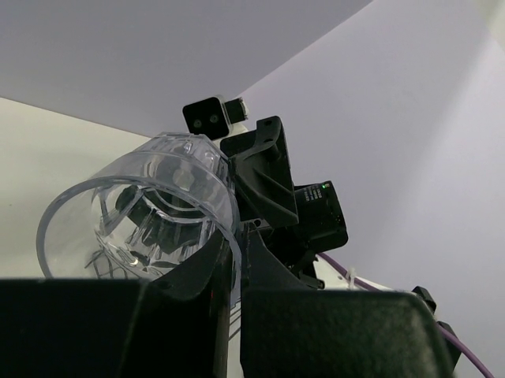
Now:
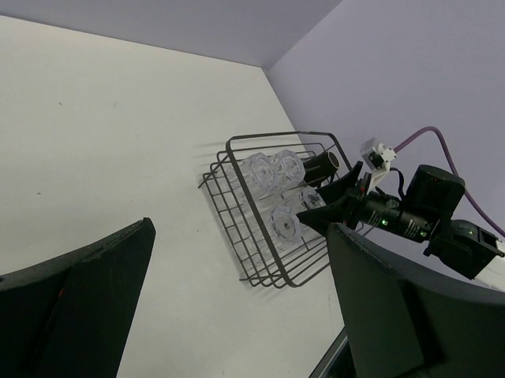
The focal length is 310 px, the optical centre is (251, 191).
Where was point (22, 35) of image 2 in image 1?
out of view
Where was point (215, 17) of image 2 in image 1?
[117, 92]
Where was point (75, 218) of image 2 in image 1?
out of view
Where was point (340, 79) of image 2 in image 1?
hidden
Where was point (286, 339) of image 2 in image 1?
out of view
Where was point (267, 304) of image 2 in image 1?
out of view
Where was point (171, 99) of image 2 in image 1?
[59, 167]
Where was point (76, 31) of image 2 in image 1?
out of view
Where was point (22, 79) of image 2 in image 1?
out of view
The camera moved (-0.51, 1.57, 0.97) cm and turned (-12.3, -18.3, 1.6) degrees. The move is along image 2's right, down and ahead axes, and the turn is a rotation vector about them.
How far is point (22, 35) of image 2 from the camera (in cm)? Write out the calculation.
Match in image 1: out of view, so can't triangulate
Depth: about 44.1 cm
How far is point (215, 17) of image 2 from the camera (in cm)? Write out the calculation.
Match in image 1: (117, 92)
Lens distortion: small
With the camera's turn undone = (117, 92) rotated by (12.3, 18.3, -1.6) degrees = (213, 27)
Disparity in y = 27 - 17 = 10 px
Pixels from centre = 27 - 191 = -164 px
Depth = (focal length * move down - pixels from centre * move ahead) / disparity = (310 * 1.57 - (-164) * 0.97) / 10 = (486.7 - (-159.08)) / 10 = 645.78 / 10 = 64.6 cm
